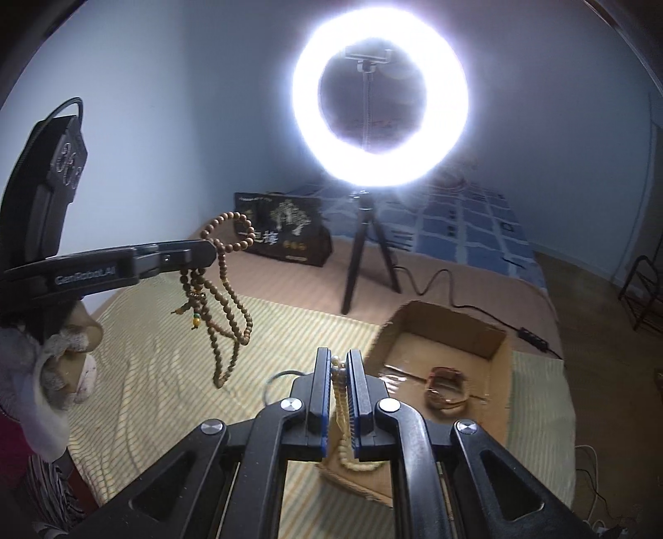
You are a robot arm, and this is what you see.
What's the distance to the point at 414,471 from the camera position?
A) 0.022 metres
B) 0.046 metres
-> B
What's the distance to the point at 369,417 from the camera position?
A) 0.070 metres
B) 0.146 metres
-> A
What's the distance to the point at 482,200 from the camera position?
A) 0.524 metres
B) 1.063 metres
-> B
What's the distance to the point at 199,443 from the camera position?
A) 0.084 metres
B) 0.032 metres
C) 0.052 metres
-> C
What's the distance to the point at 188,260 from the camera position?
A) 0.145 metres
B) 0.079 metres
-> A
